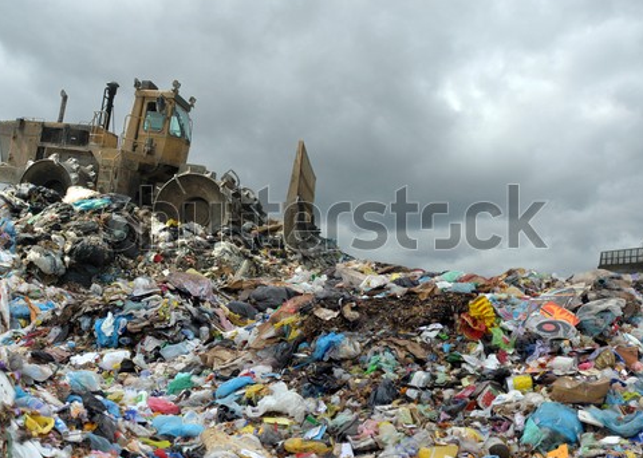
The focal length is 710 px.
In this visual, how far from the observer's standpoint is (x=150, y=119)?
47.2 feet

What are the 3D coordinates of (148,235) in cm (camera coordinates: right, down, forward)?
(-316, 11, 1300)

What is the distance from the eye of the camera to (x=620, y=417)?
16.8 feet

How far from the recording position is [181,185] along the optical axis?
1369cm

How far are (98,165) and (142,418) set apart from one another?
9.93 m

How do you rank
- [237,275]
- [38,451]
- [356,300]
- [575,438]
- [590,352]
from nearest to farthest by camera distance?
[38,451]
[575,438]
[590,352]
[356,300]
[237,275]

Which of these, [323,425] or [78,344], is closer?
[323,425]

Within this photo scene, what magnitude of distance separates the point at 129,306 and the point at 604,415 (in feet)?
18.4

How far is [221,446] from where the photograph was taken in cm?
486

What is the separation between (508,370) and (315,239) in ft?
27.8

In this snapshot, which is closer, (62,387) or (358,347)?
(62,387)

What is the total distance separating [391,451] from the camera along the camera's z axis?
4819 mm

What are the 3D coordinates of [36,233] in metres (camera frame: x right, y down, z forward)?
(-4.71, 0.08, 11.83)

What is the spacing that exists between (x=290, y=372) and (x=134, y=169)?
8878mm

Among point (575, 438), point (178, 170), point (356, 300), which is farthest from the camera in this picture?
point (178, 170)

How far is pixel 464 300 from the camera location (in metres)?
7.12

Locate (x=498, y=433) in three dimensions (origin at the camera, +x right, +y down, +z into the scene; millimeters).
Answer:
(1281, 1475, 5146)

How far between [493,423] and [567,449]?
23.8 inches

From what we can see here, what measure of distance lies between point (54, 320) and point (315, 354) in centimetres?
397

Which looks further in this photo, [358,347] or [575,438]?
[358,347]

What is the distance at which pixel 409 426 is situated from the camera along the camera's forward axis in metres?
5.26

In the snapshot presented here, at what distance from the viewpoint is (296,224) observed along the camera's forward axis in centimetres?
1363

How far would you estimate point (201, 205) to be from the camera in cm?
1375
